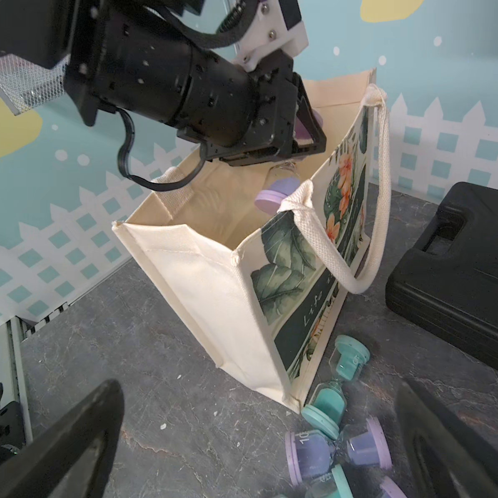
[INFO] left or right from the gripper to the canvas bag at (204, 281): left
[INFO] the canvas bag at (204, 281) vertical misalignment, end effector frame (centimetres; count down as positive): 4.5
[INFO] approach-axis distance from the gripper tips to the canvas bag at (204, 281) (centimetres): 13.5
